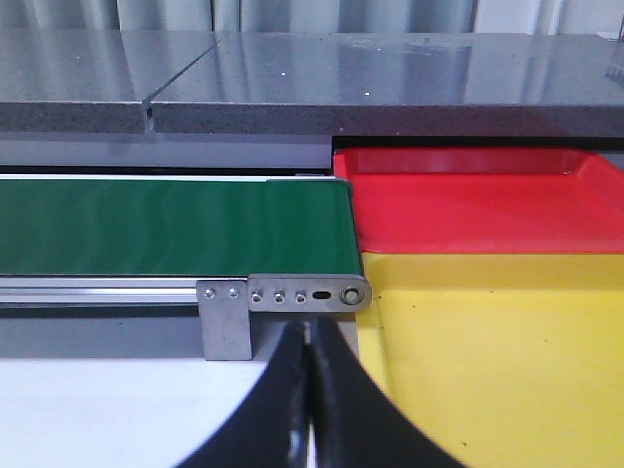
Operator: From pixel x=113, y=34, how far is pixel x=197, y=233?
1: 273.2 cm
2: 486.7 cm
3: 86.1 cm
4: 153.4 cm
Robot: 3: 86.1 cm
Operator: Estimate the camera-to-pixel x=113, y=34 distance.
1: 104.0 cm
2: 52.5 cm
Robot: 1: 104.0 cm
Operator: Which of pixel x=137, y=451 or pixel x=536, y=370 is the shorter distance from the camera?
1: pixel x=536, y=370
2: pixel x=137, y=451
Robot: 2: pixel x=137, y=451
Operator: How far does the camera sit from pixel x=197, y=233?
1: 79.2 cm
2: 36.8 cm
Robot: 2: 36.8 cm
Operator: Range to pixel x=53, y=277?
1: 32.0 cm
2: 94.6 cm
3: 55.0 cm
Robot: 1: 32.0 cm
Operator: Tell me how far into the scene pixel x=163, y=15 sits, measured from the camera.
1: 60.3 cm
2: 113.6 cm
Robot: 2: 113.6 cm
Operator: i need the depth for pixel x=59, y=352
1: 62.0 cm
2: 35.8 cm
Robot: 2: 35.8 cm
